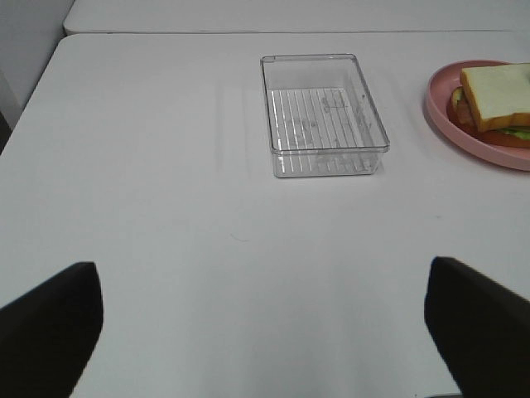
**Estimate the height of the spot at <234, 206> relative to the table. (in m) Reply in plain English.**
Its height is 0.000 metres.

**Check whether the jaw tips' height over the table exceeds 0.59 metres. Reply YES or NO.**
NO

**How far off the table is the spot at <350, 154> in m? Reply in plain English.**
Its height is 0.036 metres.

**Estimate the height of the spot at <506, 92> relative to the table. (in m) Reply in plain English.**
It's 0.050 metres up.

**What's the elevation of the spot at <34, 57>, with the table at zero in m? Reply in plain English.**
It's 0.024 metres up.

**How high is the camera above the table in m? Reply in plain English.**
It's 0.357 metres up.

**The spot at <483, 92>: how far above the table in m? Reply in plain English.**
It's 0.050 metres up.

